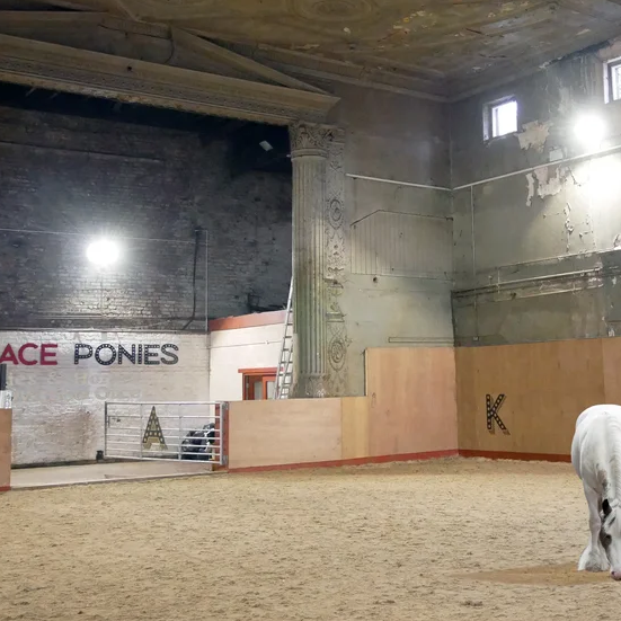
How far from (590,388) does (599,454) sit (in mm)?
8385

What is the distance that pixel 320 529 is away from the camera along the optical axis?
7.84 metres

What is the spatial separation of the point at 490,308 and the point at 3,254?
8.95 meters

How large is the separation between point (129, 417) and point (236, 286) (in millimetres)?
3608

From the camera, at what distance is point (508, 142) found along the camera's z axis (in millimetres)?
15182

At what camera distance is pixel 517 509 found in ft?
28.7

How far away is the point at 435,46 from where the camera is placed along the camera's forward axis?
14.3m

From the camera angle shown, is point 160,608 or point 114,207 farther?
point 114,207

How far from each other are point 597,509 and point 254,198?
14560 millimetres

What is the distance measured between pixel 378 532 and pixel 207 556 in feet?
5.25

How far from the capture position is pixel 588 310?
1381cm

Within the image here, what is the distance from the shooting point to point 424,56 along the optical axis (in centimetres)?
1474

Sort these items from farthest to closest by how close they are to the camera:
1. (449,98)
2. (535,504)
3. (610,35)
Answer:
1. (449,98)
2. (610,35)
3. (535,504)

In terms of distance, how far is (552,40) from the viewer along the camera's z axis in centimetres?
1397

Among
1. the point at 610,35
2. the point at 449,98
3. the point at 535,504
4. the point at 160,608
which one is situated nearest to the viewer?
the point at 160,608

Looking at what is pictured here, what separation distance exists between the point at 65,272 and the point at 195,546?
36.5 feet

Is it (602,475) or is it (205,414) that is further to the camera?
(205,414)

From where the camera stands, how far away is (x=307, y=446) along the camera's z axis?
13895mm

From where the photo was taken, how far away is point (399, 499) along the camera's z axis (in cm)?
981

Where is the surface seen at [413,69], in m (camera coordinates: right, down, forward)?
(1.79, -4.20, 15.26)

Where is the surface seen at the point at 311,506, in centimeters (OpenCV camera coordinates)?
(1, 201, 940)

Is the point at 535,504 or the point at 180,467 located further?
the point at 180,467

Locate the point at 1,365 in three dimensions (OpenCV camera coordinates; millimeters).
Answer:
(-5434, 956, 15975)
